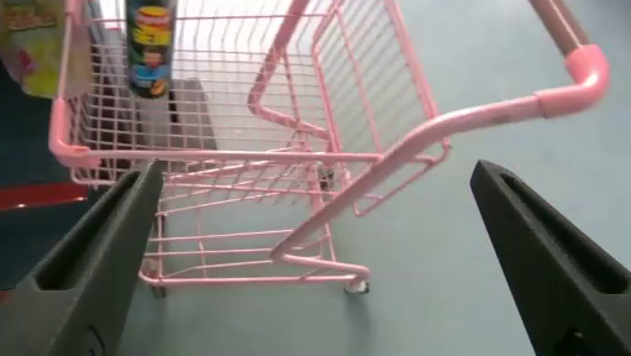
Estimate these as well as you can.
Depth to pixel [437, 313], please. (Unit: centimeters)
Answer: ~126.7 cm
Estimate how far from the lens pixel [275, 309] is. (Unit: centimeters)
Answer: ~114.4 cm
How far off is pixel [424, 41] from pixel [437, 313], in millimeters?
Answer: ~1161 mm
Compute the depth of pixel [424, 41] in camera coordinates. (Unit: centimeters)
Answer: ~183.5 cm
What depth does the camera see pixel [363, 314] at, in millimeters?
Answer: ~1204 mm
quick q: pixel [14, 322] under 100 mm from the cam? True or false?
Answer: true
